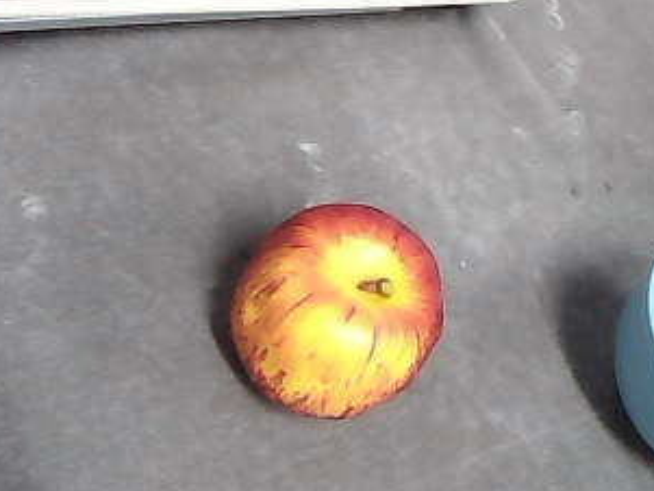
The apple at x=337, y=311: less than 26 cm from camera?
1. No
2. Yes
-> 1
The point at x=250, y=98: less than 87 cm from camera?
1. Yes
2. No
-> 1
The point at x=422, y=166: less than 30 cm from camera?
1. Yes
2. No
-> 2
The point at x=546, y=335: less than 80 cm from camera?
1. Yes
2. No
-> 1
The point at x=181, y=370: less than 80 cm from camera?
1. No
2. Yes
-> 2
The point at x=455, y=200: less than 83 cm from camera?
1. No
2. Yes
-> 2
